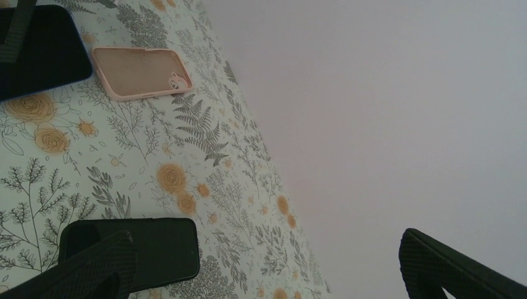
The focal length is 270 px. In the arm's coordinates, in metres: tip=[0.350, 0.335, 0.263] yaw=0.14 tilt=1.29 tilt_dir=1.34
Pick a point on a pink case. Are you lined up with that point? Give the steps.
Pink case: pixel (142, 73)
Where the gripper would land, going straight down: below the picture
Offset right in the picture ~ -0.012 m
Offset up in the picture ~ 0.299 m
Picture right, in the arm's axes = (cos(yaw), sin(yaw)) = (cos(0.14), sin(0.14)) = (0.990, 0.140)
Picture up, in the arm's axes = (-sin(yaw), cos(yaw)) = (-0.140, 0.990)
Move = offset right * picture right + offset up * picture up = -0.012 * (0.990, 0.140) + 0.299 * (-0.140, 0.990) = (-0.054, 0.294) m
New position = tip + move = (0.350, 0.335) + (-0.054, 0.294) = (0.296, 0.629) m
Distance to move = sqrt((-0.054)**2 + 0.294**2) = 0.299 m
Lined up (within 0.02 m)? 0.299 >= 0.02, so no
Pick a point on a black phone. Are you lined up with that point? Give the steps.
Black phone: pixel (163, 236)
Where the gripper would land, going straight down: below the picture
Offset right in the picture ~ 0.089 m
Offset up in the picture ~ 0.084 m
Picture right, in the arm's axes = (cos(yaw), sin(yaw)) = (cos(0.14), sin(0.14)) = (0.990, 0.140)
Picture up, in the arm's axes = (-sin(yaw), cos(yaw)) = (-0.140, 0.990)
Move = offset right * picture right + offset up * picture up = 0.089 * (0.990, 0.140) + 0.084 * (-0.140, 0.990) = (0.076, 0.096) m
New position = tip + move = (0.350, 0.335) + (0.076, 0.096) = (0.426, 0.431) m
Distance to move = sqrt(0.076**2 + 0.096**2) = 0.122 m
Lined up (within 0.02 m)? 0.122 >= 0.02, so no
